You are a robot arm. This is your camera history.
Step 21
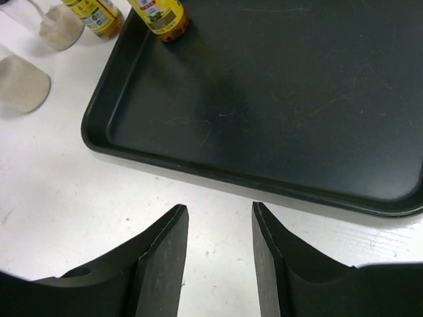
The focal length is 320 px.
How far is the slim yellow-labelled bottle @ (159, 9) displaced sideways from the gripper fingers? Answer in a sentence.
It's 7 cm left.
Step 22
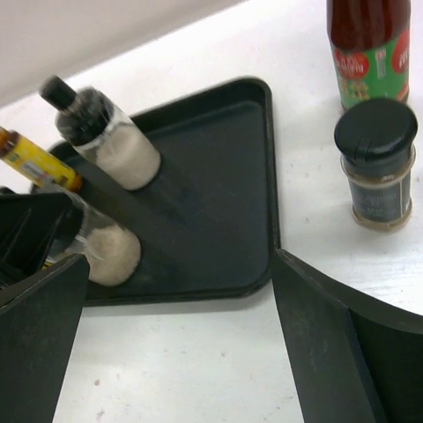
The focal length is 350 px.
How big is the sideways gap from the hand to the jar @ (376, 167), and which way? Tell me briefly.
Roughly 11 cm right.
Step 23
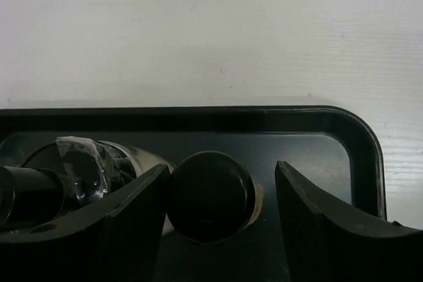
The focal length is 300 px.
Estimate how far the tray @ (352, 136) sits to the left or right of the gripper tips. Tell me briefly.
From here, 9 cm right.
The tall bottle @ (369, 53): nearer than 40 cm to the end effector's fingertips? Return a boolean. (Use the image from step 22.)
True
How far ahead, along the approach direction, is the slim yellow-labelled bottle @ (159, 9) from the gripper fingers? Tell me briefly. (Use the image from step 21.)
Around 25 cm to go.
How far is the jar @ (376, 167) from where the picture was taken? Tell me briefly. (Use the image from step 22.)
Close to 19 cm.
